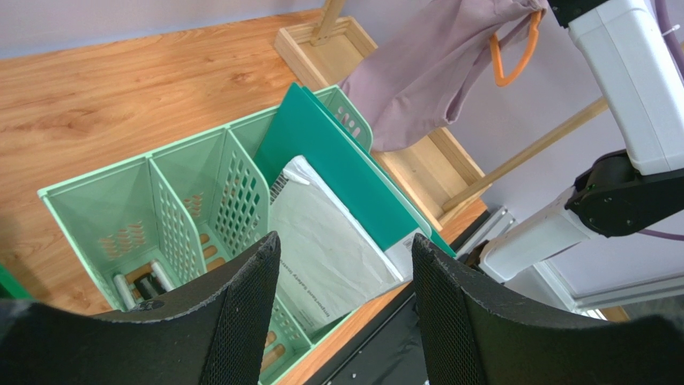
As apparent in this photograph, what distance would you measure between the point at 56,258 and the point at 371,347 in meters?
0.493

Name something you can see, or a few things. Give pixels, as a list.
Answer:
- orange hanger (497, 60)

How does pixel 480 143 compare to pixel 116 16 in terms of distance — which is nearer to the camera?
pixel 116 16

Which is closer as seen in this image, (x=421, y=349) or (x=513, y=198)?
(x=421, y=349)

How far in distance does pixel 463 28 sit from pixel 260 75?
17.30 inches

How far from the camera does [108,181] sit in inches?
12.13

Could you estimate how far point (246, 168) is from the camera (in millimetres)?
365

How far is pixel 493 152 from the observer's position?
843 millimetres

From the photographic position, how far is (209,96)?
2.284ft

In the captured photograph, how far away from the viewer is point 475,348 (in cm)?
7.3

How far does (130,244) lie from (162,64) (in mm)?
405

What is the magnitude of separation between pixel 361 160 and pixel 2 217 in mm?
505

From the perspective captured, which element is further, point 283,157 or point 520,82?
point 520,82

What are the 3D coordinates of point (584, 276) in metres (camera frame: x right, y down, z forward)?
(0.579, 0.201, 0.812)

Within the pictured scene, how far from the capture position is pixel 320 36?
2.812 ft

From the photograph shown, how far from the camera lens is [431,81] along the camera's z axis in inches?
23.06

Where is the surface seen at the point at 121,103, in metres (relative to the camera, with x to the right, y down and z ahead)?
(-0.390, -0.158, 0.618)

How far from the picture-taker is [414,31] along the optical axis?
66.2 centimetres
